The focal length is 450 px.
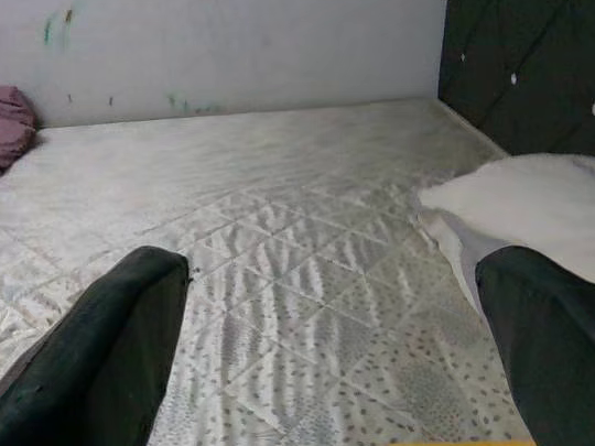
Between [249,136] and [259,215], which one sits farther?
[249,136]

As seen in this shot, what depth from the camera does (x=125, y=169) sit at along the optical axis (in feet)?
3.528

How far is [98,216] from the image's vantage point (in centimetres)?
89.0

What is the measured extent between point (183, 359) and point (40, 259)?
385 millimetres

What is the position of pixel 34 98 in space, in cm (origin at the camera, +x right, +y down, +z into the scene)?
(-78.1, -37.0, 134.6)

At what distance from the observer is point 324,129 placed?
1220 millimetres

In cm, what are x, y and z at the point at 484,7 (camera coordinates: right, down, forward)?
(44.5, -51.3, 107.4)

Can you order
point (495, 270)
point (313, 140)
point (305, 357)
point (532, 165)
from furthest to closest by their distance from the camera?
1. point (313, 140)
2. point (532, 165)
3. point (305, 357)
4. point (495, 270)

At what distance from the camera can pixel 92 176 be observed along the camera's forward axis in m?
1.050

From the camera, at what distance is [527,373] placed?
0.278 ft

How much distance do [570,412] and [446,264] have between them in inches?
25.97

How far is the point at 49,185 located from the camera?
1023 millimetres

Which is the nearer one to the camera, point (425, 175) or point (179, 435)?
point (179, 435)

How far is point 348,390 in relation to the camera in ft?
1.678

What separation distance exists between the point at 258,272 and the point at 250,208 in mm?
205

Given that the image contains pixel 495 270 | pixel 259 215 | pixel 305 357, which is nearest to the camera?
pixel 495 270

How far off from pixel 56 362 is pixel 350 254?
68.4 centimetres

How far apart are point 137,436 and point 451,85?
135.7 cm

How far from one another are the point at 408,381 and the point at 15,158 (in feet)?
3.671

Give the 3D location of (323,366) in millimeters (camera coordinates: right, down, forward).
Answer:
(32, 175, 542)

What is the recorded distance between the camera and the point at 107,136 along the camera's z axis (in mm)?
1285

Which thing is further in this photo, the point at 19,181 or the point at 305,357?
the point at 19,181

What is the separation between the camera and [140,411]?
77mm
